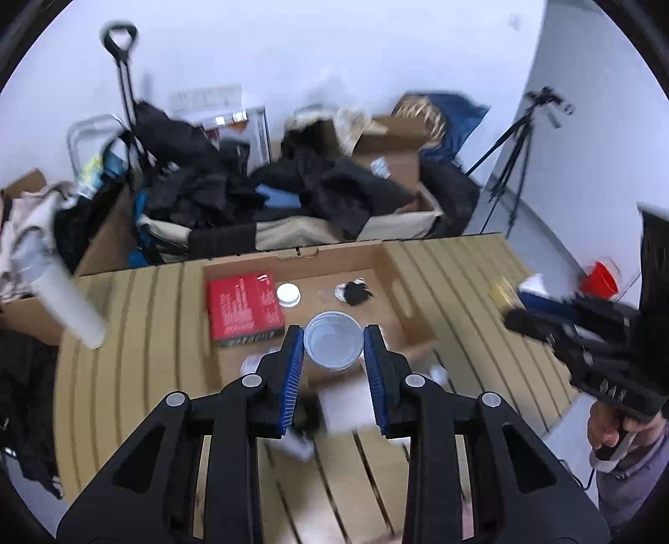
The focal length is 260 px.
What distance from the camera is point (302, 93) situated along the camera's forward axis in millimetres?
713

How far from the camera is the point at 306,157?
0.692 m

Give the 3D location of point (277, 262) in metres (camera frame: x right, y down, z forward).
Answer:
(-0.086, -0.006, 0.403)

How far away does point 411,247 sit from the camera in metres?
0.557

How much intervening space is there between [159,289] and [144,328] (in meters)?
0.083

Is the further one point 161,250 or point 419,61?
point 419,61

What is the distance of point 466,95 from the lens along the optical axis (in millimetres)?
803

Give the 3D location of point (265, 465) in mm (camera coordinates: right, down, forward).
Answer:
(-83, 250, 244)

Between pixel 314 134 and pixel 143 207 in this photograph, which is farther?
pixel 314 134

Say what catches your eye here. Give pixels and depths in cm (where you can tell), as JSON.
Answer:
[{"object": "white thermos", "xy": [67, 306]}, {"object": "cardboard box", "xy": [391, 289], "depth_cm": 43.5}, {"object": "red book", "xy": [243, 309], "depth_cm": 35.3}, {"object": "round clear plastic lid", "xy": [333, 345]}, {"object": "tripod", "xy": [513, 157], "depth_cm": 85.0}, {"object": "white container", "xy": [347, 404], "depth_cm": 28.6}]

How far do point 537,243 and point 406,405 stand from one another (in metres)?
2.275

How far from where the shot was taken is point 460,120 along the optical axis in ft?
2.449

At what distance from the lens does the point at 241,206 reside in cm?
55.2

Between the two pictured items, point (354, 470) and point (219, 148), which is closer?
point (354, 470)

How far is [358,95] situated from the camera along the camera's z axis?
755mm

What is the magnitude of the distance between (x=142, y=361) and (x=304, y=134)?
70.1cm

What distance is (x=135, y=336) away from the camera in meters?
0.322

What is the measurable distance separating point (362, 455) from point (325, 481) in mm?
62
